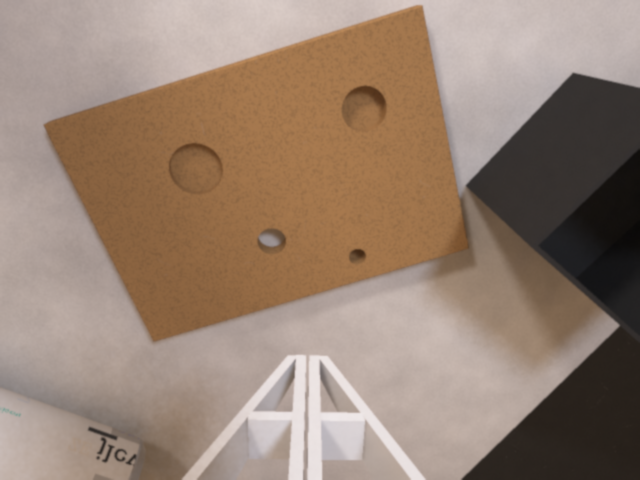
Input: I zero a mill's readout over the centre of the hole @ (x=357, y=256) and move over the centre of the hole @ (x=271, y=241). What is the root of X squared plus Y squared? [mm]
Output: 39 mm
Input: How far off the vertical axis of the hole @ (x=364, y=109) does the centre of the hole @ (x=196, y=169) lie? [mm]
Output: 72 mm
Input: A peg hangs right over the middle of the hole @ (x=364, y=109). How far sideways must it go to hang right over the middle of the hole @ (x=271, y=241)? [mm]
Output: 68 mm
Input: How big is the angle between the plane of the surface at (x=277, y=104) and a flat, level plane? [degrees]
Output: 0°
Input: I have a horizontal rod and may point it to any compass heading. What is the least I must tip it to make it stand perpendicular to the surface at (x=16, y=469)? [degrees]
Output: 47°
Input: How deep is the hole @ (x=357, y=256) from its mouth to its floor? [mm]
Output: 7 mm
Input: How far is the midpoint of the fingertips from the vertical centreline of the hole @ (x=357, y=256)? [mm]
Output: 45 mm
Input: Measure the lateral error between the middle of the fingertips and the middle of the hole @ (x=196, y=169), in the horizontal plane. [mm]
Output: 38 mm
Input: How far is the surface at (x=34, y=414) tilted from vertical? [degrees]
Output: 7°
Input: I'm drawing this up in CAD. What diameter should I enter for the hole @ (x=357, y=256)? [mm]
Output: 8 mm
